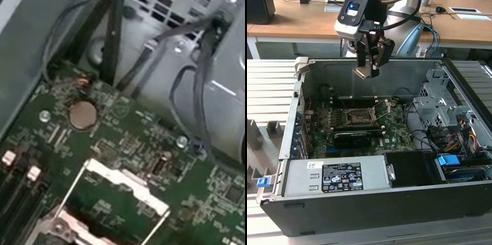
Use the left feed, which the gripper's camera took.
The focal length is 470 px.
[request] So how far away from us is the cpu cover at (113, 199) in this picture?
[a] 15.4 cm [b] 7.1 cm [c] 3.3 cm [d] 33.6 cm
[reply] [d]
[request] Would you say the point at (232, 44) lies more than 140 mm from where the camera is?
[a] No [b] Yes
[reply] [b]
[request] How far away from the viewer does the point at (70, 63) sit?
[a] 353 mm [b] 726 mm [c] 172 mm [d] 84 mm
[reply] [a]
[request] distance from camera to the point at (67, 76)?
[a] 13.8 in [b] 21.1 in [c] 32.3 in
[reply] [a]
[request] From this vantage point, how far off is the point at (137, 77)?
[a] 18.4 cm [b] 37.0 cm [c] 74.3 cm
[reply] [b]
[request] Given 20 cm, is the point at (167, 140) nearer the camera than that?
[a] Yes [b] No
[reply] [b]
